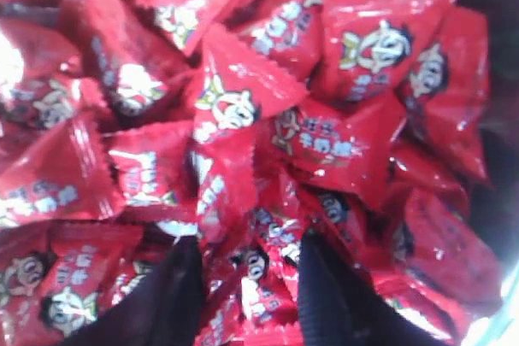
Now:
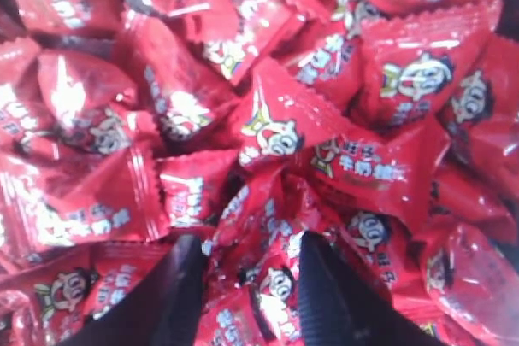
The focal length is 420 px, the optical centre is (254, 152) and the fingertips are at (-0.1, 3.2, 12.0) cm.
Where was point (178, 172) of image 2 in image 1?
[129, 147]
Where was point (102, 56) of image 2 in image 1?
[44, 25]
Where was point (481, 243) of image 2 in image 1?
[439, 208]
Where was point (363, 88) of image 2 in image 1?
[322, 60]
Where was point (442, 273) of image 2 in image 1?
[403, 243]
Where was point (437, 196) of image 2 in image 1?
[393, 173]
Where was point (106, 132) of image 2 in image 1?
[51, 106]
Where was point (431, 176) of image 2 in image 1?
[388, 153]
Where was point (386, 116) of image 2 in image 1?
[345, 90]
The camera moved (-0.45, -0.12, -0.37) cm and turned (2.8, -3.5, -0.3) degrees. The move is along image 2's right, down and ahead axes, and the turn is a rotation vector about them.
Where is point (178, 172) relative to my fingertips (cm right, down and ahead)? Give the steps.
In image 1: (129, 147)
Lens distortion: small
Without the rotation = (129, 147) rotated by (-2.8, 3.5, 0.3) degrees = (156, 167)
Shift in x = 156 − 178 = -22 px
Pixels from centre = 156 − 254 = -98 px
Depth = (focal length × move right − pixels from centre × move ahead) / shift = (420 × (-0.45) − (-98) × (-0.37)) / (-22) = (-189 − 36.26) / (-22) = -225.26 / (-22) = 10.2 cm
Right of the camera = (x − centre x) × depth / focal length = (178 − 254) × 10.2 / 420 = -1.8 cm
Down from the camera = (y − centre y) × depth / focal length = (172 − 152) × 10.2 / 420 = 0.5 cm
Offset = (right, down, depth) − fingertips = (-1.8, 0.5, 10.2) − (-0.1, 3.2, 12.0) = (-1.7, -2.7, -1.8) cm
Would the fingertips close on that exact spot? no
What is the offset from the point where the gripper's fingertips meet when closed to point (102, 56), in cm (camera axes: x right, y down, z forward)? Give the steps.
In image 1: (44, 25)
Lens distortion: small
Without the rotation = (44, 25) rotated by (-2.8, 3.5, 0.3) degrees = (78, 49)
Shift in x = 78 − 102 = -24 px
Pixels from centre = 78 − 254 = -176 px
Depth = (focal length × move right − pixels from centre × move ahead) / shift = (420 × (-0.45) − (-176) × (-0.37)) / (-24) = (-189 − 65.12) / (-24) = -254.12 / (-24) = 10.6 cm
Right of the camera = (x − centre x) × depth / focal length = (102 − 254) × 10.6 / 420 = -3.8 cm
Down from the camera = (y − centre y) × depth / focal length = (56 − 152) × 10.6 / 420 = -2.4 cm
Offset = (right, down, depth) − fingertips = (-3.8, -2.4, 10.6) − (-0.1, 3.2, 12.0) = (-3.7, -5.6, -1.4) cm
Would the fingertips close on that exact spot? no
